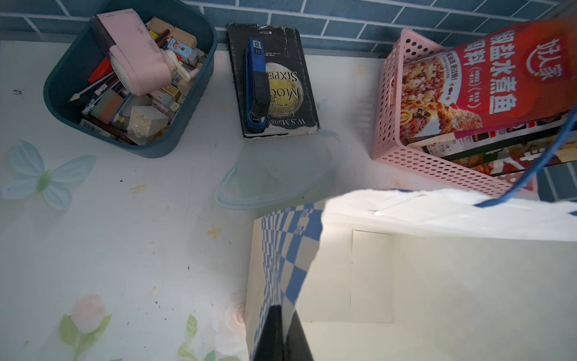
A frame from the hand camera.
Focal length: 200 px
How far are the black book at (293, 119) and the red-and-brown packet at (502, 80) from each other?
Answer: 345 mm.
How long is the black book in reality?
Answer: 214 mm.
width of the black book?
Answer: 150 mm.
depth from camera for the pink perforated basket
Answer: 433 mm.
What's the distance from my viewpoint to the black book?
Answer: 384 mm.
